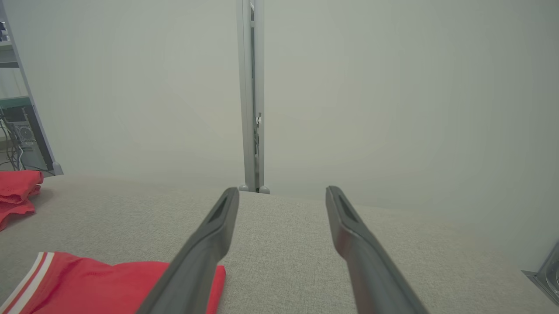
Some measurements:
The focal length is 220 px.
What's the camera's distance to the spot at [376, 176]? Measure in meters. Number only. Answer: 0.689
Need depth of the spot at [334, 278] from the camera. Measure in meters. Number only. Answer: 0.256
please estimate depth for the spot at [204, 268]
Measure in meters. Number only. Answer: 0.070
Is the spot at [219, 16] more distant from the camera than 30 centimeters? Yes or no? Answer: yes
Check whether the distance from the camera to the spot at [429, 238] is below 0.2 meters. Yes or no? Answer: no
